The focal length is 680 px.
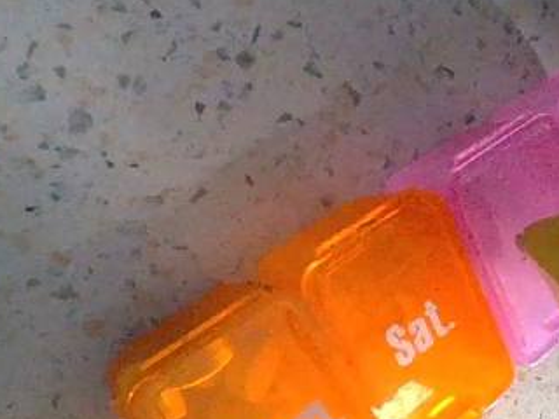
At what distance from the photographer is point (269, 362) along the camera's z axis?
0.092 meters

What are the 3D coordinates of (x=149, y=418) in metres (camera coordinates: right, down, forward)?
(-0.016, 0.027, 0.086)

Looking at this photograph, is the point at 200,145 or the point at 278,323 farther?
the point at 200,145

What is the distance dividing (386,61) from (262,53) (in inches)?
0.99

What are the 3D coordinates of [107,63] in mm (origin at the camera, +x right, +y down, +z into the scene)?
(-26, -22, 108)

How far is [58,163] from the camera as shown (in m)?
0.105

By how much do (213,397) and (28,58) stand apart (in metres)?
0.056

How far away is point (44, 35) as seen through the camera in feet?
0.344

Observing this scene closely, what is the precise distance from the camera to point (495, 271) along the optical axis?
110mm

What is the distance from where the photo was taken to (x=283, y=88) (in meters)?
0.120

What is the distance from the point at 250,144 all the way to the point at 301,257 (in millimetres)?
25

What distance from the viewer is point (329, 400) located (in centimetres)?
9.5

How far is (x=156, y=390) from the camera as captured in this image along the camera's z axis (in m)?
0.086

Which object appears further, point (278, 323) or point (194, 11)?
point (194, 11)

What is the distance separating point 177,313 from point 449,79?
0.070 meters

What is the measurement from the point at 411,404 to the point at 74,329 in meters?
0.053

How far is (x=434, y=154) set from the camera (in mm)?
124

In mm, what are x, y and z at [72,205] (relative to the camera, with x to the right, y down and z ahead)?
(-31, 0, 106)

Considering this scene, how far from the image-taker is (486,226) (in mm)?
110
